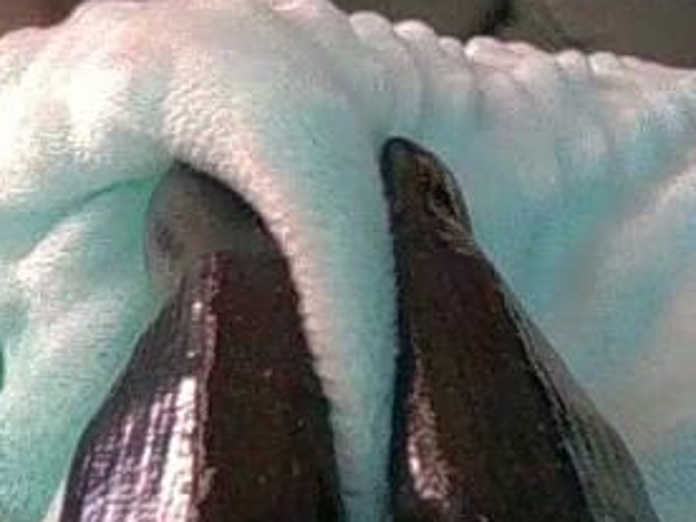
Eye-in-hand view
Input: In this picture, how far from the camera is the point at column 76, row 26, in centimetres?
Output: roughly 11.8 cm
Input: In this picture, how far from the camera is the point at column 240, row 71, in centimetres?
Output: roughly 8.6 cm
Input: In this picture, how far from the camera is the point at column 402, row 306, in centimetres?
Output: roughly 7.1 cm
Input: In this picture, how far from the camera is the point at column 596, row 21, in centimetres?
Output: roughly 64.1 cm
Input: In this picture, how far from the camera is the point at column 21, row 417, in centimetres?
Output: roughly 10.8 cm
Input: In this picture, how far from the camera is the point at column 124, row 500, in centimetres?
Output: roughly 6.2 cm
